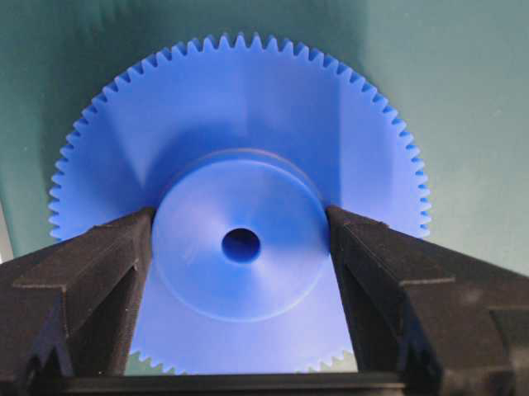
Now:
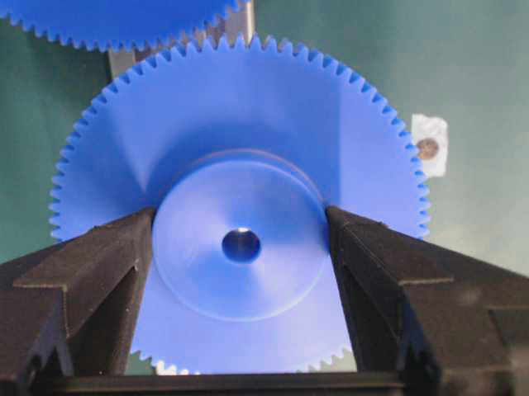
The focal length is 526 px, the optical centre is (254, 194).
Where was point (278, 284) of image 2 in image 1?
moved
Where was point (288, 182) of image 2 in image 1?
moved
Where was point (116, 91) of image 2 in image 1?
moved
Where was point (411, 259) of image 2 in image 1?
on the gripper
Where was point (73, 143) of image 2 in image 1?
moved
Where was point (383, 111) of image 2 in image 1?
moved
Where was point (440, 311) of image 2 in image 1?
on the gripper
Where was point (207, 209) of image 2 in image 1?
moved
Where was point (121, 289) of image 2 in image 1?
on the gripper
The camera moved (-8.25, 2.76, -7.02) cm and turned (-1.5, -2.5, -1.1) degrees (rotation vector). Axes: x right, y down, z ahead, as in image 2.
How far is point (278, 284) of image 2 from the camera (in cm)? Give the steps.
In image 1: it moved, so can't triangulate
Estimated depth ≈ 16.1 cm
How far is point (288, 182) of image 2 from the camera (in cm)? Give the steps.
In image 1: it moved, so can't triangulate
Estimated depth ≈ 15.0 cm
